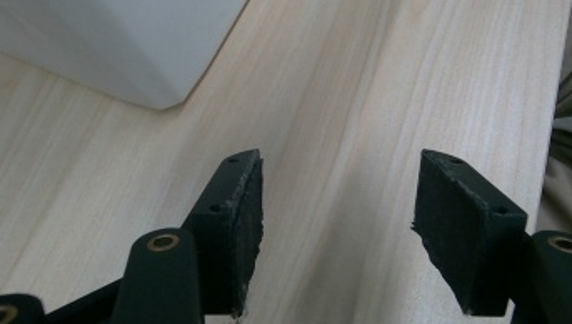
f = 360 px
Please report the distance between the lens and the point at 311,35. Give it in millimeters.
The camera is 171 mm from the point at 311,35.
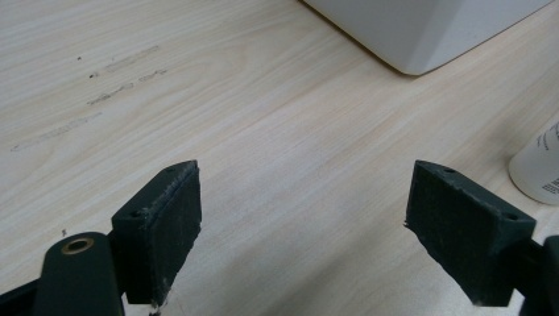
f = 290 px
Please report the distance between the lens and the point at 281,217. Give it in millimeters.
The camera is 141 mm from the point at 281,217.
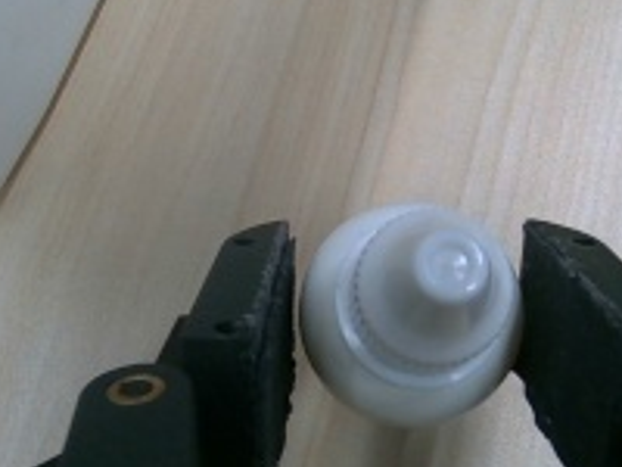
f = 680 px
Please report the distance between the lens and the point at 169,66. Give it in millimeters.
The camera is 156 mm from the point at 169,66.
